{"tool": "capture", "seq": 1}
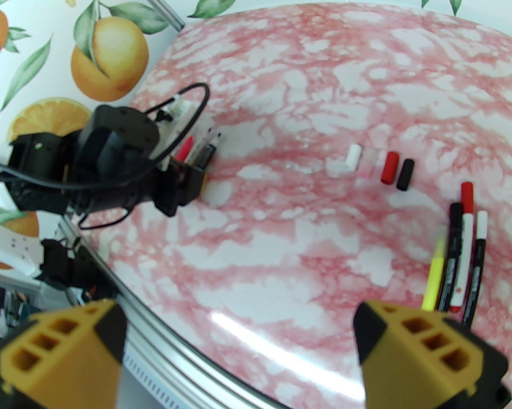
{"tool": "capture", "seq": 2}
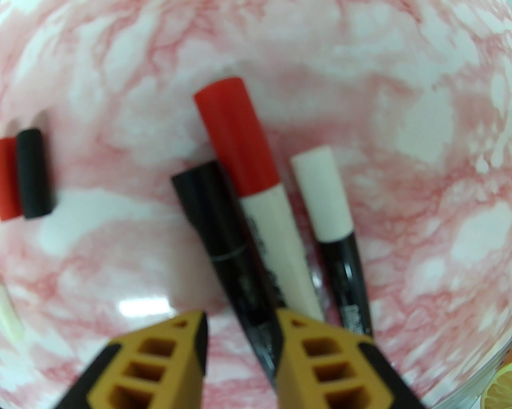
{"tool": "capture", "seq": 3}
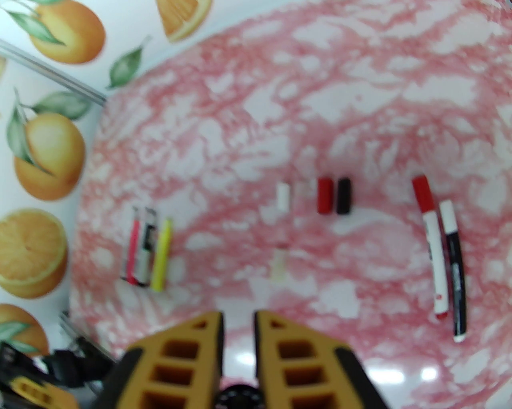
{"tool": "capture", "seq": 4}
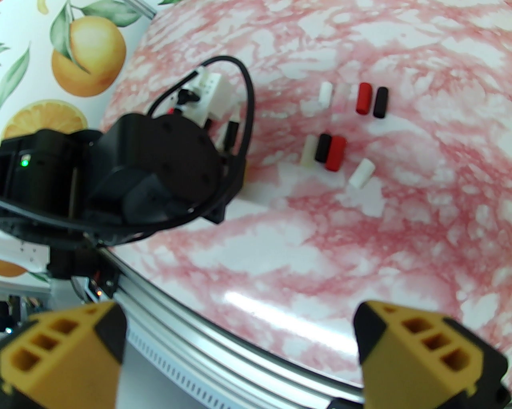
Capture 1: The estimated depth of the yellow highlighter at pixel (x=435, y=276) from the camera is 204 millimeters.
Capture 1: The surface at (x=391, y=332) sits 64 millimeters from the camera.
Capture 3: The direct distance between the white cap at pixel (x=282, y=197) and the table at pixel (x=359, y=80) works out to 182 millimeters.
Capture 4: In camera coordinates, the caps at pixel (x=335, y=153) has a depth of 270 millimeters.
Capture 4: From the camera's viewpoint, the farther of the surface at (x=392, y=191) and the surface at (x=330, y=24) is the surface at (x=330, y=24).
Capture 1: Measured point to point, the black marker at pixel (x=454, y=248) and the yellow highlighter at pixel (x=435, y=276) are 36 millimeters apart.
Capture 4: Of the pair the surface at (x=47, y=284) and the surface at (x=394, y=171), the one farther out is the surface at (x=47, y=284).
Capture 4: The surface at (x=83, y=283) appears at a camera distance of 524 millimeters.
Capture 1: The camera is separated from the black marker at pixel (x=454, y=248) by 201 millimeters.
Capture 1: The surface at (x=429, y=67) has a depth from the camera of 289 millimeters.
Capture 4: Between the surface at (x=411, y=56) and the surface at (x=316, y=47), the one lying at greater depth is the surface at (x=316, y=47).
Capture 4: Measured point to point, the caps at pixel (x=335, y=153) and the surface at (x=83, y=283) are 599 millimeters apart.
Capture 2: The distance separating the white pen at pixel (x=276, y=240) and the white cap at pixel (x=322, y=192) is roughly 22 millimeters.
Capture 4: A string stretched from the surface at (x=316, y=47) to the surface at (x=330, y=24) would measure 55 millimeters.
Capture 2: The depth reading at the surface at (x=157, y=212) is 98 millimeters.
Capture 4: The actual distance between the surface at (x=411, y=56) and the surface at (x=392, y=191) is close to 185 millimeters.
